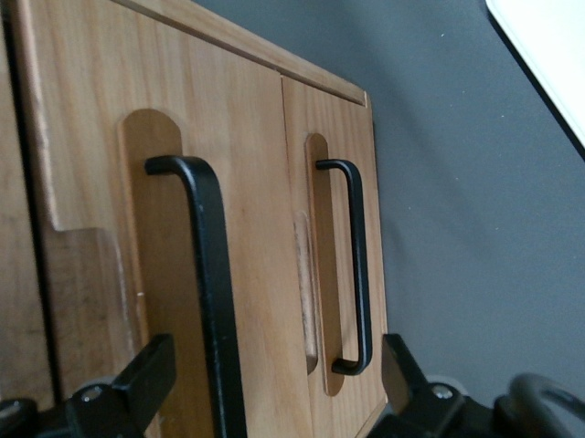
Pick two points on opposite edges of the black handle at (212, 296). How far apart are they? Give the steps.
Actual size ~ 11.1 cm
Opposite edges: (176, 156), (245, 419)
Apparent size = sqrt((245 - 176)**2 + (419 - 156)**2) = 272 px
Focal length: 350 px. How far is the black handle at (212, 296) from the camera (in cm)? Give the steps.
Distance = focal length * actual size / apparent size = 350 * 11.1 / 272 = 14.3 cm
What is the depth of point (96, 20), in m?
0.139
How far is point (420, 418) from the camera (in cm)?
8.1
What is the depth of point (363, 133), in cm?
35.0
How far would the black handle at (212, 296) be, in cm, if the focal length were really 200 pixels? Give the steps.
Distance = focal length * actual size / apparent size = 200 * 11.1 / 272 = 8.2 cm
